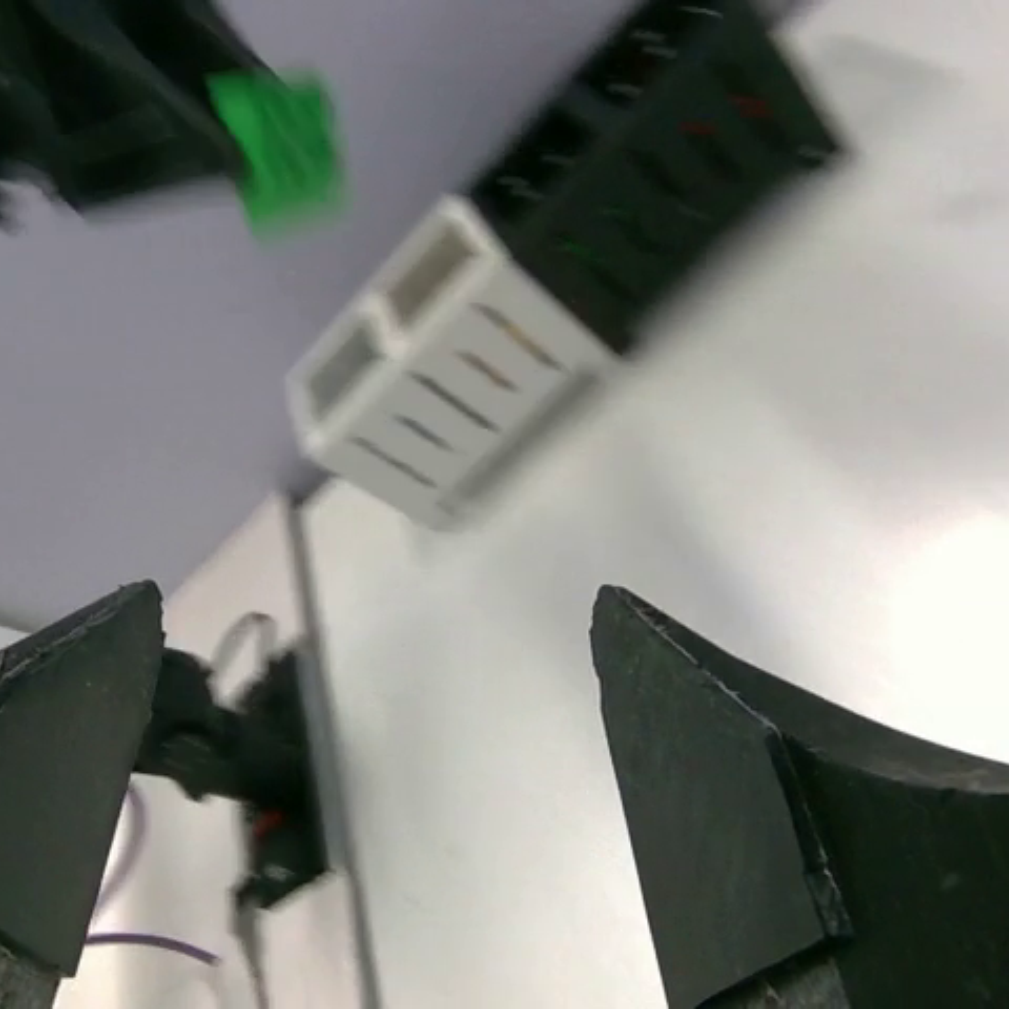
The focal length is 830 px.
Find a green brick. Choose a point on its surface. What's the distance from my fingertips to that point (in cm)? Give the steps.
Where the fingertips would meet: at (373, 602), depth ≈ 14.9 cm
Green brick: at (278, 143), depth ≈ 27.8 cm
Forward = object depth − fingertip depth = 27.8 − 14.9 = 12.9 cm
Right of the fingertips ≈ -3.7 cm
Down from the fingertips ≈ -13.9 cm
Distance = √(forward² + right² + down²) = √(12.9² + (-3.7)² + (-13.9)²) = 19.3 cm
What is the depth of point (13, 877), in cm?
9.5
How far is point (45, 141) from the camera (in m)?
0.31
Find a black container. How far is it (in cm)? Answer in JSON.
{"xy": [665, 165], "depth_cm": 48.5}
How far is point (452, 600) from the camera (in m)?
0.60
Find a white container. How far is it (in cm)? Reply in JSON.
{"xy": [429, 368], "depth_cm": 54.7}
